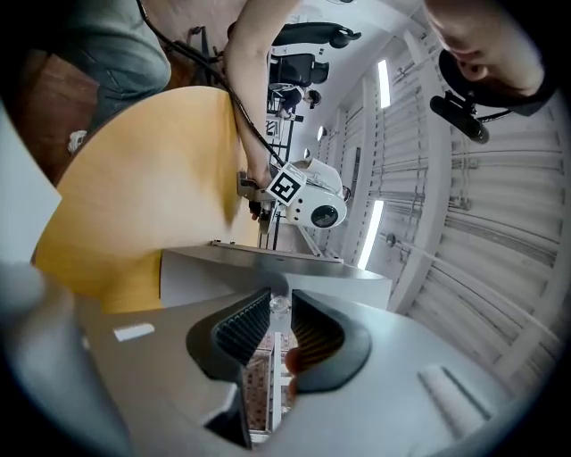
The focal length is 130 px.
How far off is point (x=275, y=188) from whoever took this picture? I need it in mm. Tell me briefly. From the viewpoint of this photo, point (x=275, y=188) is 295 millimetres away.
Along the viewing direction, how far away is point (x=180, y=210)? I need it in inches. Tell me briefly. Point (x=180, y=210) has a depth from the camera of 5.0 inches.
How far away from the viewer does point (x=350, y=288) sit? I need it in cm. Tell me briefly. From the viewpoint of this photo, point (x=350, y=288) is 11.1 centimetres away.
